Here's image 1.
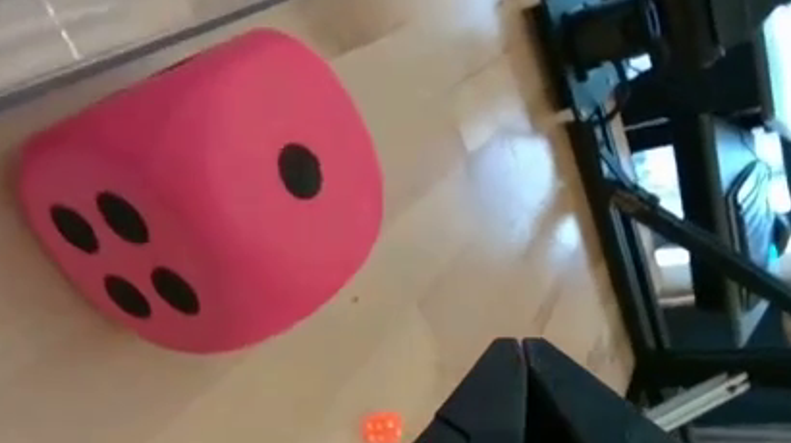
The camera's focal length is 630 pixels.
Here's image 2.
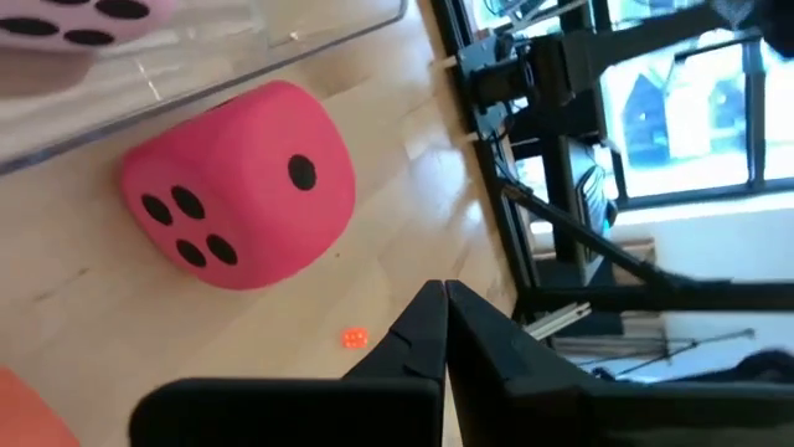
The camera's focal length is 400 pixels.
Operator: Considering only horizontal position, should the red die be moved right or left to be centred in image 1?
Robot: right
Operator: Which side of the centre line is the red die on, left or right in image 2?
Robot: left
